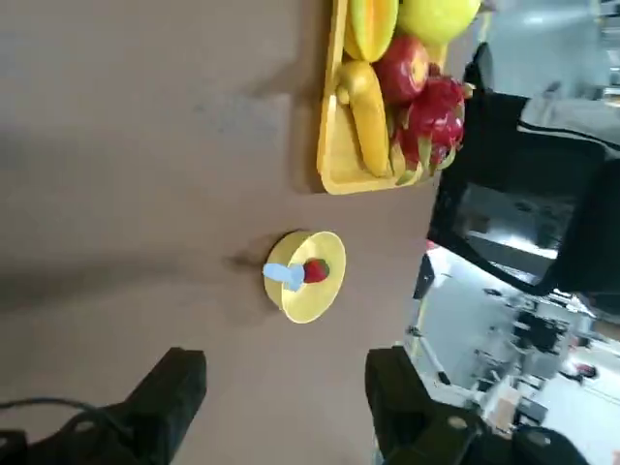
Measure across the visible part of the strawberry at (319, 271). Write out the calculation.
True span: about 3.2 cm
Opposite edges: (304, 271), (328, 271)
Span in pixels = 328 - 304 = 24 px
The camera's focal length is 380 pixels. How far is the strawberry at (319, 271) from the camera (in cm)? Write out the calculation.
Depth = focal length * true span / span in pixels = 380 * 3.2 / 24 = 50.7 cm
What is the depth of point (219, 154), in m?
0.369
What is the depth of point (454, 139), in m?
0.504
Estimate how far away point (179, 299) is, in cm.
38.2
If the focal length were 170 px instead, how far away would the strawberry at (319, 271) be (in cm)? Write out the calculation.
Depth = focal length * true span / span in pixels = 170 * 3.2 / 24 = 22.7 cm
